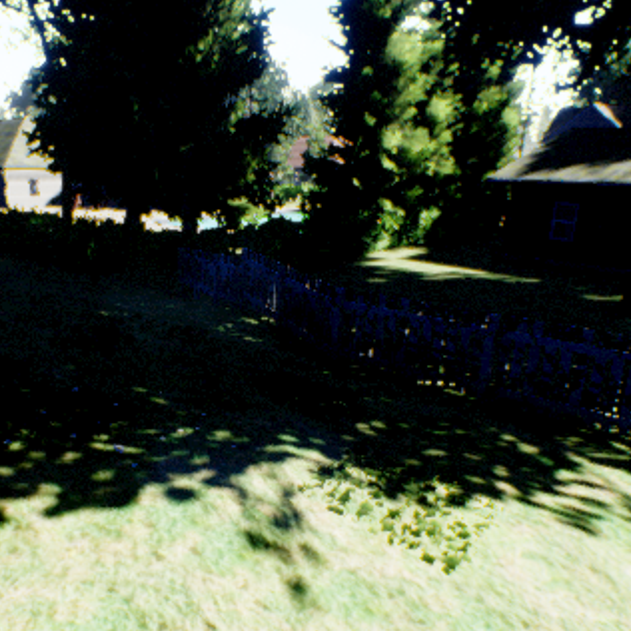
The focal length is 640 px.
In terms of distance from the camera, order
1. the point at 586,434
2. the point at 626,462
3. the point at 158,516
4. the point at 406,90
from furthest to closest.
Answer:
the point at 406,90 → the point at 586,434 → the point at 626,462 → the point at 158,516

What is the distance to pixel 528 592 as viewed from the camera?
472 centimetres

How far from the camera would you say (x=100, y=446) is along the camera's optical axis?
5550mm

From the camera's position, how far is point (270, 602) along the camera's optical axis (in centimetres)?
391

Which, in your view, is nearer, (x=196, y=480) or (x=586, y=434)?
(x=196, y=480)

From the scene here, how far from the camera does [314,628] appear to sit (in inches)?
150

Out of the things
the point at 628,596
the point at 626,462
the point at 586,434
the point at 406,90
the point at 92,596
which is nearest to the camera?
the point at 92,596

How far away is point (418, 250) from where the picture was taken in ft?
112

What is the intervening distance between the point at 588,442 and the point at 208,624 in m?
6.22

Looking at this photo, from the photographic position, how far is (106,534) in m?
4.24

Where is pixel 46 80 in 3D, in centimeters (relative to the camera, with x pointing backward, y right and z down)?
(-3183, -1364, -1165)

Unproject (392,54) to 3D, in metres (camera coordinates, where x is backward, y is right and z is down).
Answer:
(-33.53, 3.39, -12.41)

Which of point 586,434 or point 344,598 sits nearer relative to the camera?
point 344,598

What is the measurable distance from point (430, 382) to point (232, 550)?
6.00m

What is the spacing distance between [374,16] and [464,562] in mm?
31222

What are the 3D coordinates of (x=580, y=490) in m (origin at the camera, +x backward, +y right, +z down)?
(-6.82, 2.63, 1.82)

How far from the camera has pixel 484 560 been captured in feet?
16.5

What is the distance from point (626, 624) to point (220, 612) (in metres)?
2.91

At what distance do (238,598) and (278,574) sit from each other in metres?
0.45

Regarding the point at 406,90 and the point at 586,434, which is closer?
the point at 586,434

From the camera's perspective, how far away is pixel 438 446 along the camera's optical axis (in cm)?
730

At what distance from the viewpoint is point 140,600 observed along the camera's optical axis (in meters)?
3.59

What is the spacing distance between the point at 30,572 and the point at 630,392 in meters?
7.21
